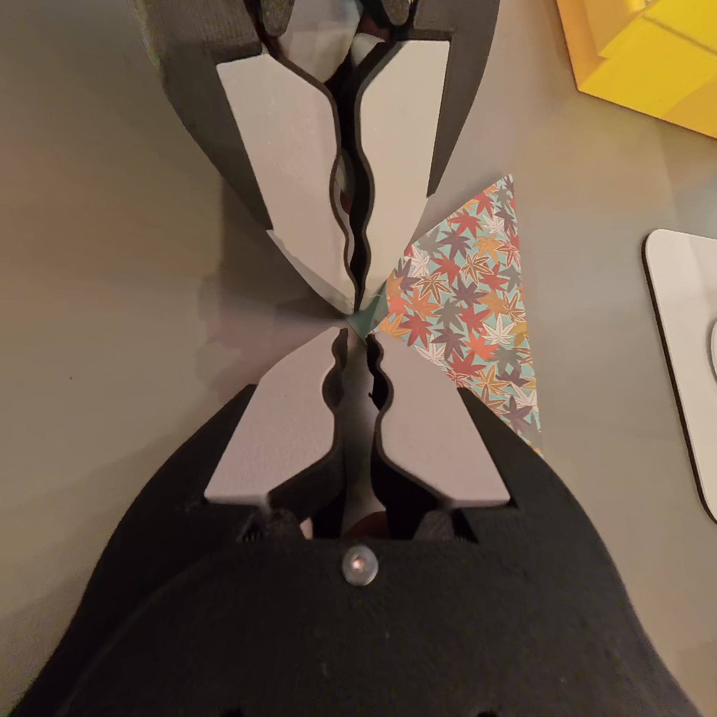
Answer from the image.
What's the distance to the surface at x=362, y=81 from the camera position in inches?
About 3.3 inches from the camera.
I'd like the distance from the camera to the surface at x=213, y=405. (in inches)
The depth is 4.9 inches.
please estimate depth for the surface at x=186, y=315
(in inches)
Close to 5.0 inches.
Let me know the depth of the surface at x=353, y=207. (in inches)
Estimated at 4.7 inches.
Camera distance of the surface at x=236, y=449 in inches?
2.8 inches.
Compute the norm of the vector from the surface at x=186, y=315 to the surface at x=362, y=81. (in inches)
Somewhere around 4.1 inches.
